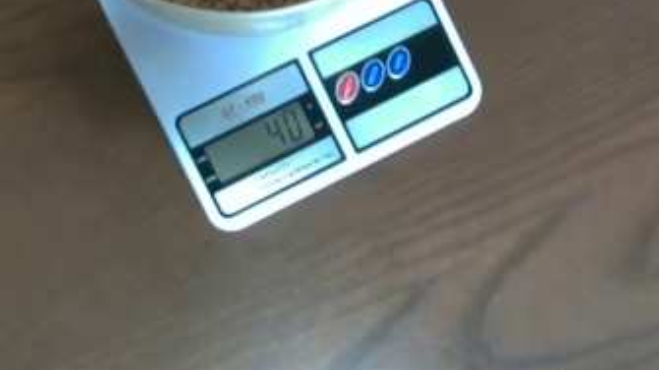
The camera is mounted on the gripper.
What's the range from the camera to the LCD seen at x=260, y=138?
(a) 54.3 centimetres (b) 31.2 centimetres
(b)
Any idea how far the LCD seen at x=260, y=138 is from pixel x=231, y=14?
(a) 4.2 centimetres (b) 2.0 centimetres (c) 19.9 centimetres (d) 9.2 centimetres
(d)
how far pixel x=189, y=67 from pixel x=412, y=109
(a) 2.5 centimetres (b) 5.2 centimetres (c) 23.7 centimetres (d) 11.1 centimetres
(d)
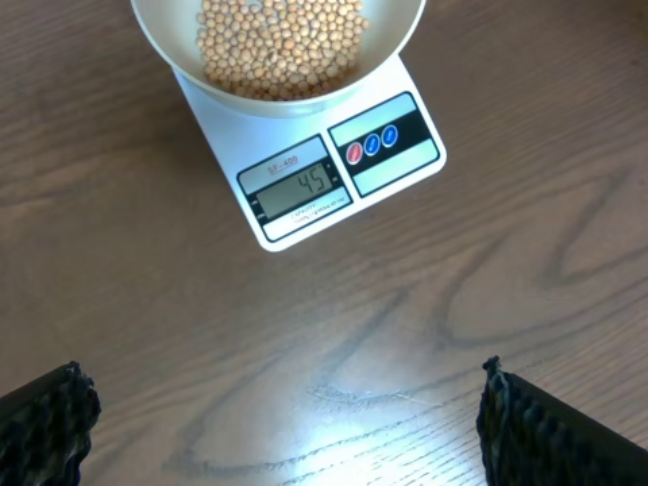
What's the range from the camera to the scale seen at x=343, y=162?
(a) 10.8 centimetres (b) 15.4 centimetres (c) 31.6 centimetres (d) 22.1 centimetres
(c)
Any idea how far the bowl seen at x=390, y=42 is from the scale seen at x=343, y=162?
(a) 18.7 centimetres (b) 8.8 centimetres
(b)
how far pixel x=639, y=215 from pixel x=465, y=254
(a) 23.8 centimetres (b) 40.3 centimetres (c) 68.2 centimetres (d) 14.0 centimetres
(d)
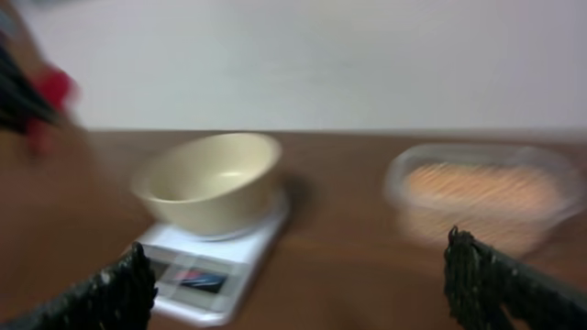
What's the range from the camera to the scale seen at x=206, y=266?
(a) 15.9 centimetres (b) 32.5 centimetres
(b)
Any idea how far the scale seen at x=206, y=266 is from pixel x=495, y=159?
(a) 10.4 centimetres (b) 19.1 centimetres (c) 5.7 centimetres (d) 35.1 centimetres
(d)
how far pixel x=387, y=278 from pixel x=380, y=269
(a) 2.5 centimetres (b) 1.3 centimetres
(b)
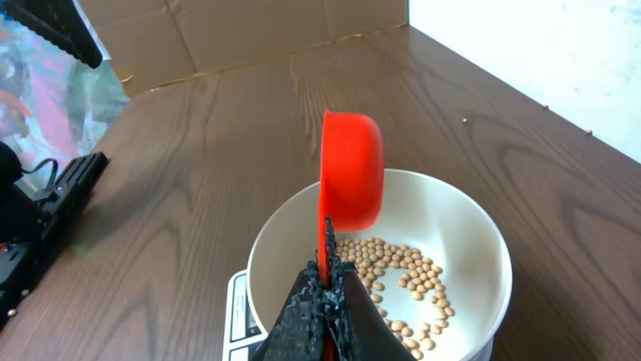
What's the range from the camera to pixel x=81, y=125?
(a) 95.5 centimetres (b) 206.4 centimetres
(a)
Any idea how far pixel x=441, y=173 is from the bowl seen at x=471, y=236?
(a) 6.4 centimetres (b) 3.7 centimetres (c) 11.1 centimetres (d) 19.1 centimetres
(d)
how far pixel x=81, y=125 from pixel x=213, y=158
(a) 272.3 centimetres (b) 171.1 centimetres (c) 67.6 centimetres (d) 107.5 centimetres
(c)
